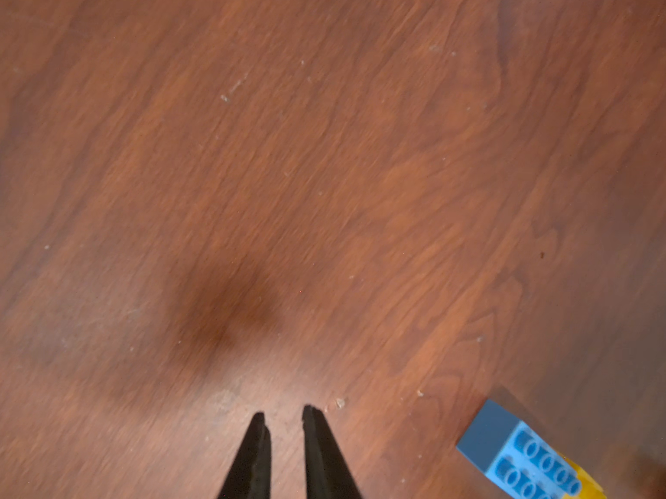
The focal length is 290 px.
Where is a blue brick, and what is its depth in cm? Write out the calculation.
Location: (500, 444)
Opposite edges: (497, 485), (540, 438)
Apparent size = sqrt((540 - 497)^2 + (485 - 438)^2) = 64 px
True size ≈ 3.1 cm
Depth = focal length * true size / apparent size = 290 * 3.1 / 64 = 14.0 cm
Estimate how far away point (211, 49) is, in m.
0.099
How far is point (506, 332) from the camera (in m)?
0.156
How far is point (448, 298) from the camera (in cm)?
14.2
